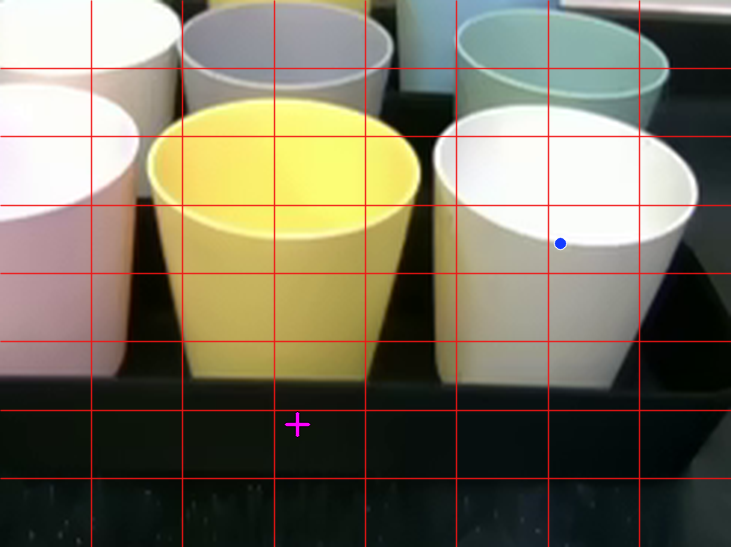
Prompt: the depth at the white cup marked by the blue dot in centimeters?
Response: 23.6 cm

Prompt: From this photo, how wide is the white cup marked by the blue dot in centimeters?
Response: 6.3 cm

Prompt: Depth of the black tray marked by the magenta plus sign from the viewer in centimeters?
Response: 26.5 cm

